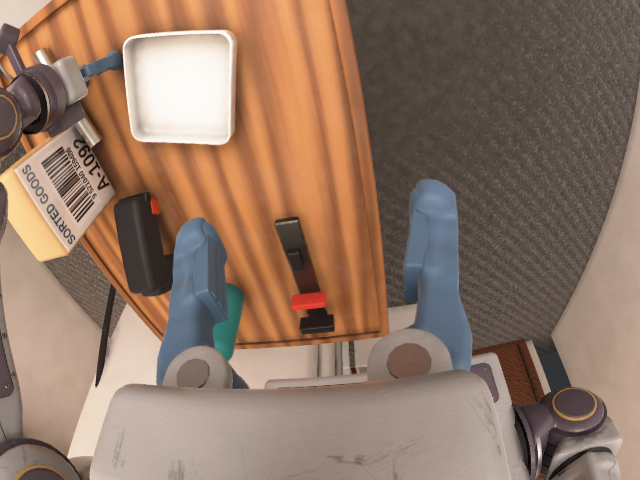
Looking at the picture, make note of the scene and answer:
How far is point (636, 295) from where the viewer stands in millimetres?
1176

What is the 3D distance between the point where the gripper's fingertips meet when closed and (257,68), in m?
0.271

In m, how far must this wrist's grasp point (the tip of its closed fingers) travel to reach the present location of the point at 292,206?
0.315

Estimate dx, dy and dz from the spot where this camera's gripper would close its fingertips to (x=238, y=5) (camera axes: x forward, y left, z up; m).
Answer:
(0.145, 0.081, 0.235)

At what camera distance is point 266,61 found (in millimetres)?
310

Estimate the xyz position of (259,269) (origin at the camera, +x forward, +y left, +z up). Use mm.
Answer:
(512, 97, -47)

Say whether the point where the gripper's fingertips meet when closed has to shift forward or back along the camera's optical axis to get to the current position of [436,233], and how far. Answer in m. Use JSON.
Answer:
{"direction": "back", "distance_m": 0.031}

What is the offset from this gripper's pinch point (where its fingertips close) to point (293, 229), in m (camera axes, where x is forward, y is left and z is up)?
(0.321, 0.033, 0.007)

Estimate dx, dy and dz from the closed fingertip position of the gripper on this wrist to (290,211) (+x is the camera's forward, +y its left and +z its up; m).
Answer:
(0.316, 0.037, 0.031)

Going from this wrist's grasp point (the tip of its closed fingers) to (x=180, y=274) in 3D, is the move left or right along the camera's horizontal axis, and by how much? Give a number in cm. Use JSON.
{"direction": "left", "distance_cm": 4.4}

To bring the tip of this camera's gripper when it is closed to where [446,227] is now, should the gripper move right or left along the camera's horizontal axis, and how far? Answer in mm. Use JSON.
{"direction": "right", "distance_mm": 42}

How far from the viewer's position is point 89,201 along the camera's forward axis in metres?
0.356

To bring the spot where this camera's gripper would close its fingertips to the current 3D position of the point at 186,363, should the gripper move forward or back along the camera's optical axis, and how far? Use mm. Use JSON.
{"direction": "back", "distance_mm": 51}

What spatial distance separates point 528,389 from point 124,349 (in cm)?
255.1

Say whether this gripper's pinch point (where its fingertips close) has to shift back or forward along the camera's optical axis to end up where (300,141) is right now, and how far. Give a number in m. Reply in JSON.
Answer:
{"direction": "forward", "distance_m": 0.250}

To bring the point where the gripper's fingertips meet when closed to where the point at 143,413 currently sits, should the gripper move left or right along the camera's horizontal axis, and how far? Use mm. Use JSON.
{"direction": "left", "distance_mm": 29}

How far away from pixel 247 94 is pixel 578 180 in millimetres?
1721

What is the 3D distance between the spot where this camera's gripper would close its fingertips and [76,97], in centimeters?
28.4

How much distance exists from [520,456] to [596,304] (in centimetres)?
211.8

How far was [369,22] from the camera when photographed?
3.096 feet
